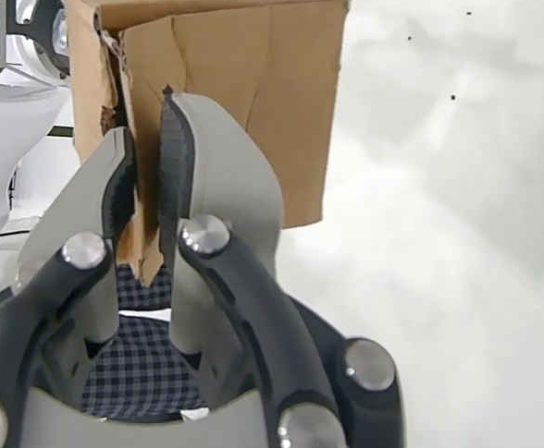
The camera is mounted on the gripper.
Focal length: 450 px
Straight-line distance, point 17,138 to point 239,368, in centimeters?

Around 37.2 centimeters.

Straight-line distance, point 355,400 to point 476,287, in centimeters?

Around 24.8 centimeters.

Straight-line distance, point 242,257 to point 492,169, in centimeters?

Around 23.7 centimeters.

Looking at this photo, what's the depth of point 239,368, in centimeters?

Point 239,368 sits about 8.4 centimeters away.

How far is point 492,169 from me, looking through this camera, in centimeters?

Approximately 28.0 centimeters.

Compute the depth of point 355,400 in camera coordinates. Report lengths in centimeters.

The camera is 7.5 centimeters from point 355,400.

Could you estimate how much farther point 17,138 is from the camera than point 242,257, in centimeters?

Roughly 27.7 centimeters farther from the camera.

